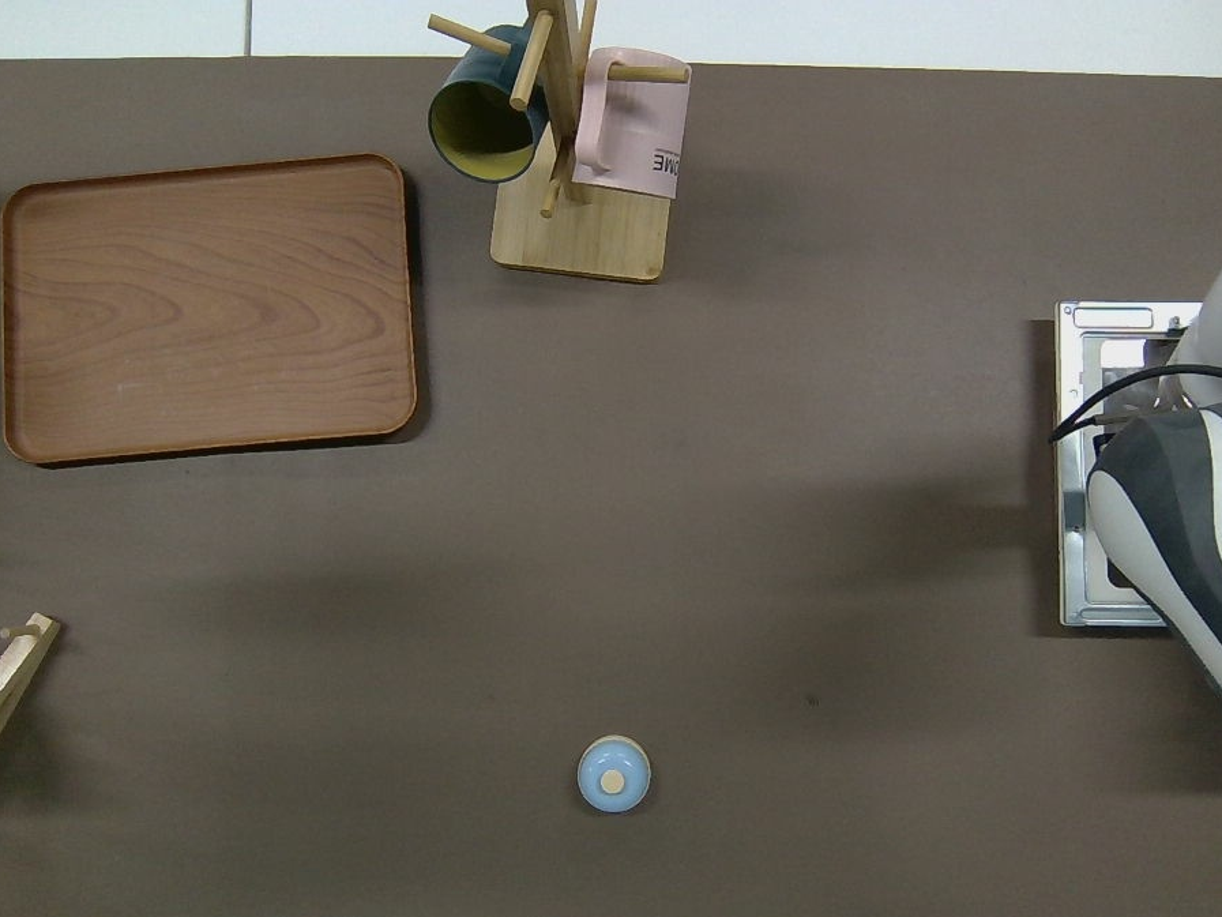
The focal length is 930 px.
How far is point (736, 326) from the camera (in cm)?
87.3
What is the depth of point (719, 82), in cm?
88.3
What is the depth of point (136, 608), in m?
0.841
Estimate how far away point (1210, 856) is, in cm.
82.1
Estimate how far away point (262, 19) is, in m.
0.890
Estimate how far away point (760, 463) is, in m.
0.853
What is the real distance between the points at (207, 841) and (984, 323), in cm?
84.4
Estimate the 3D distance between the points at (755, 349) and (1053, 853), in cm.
52.4
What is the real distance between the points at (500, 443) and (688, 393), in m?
0.180
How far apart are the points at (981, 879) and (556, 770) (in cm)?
38.8
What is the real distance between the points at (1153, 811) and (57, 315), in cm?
109.6
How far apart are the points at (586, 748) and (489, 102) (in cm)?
55.5
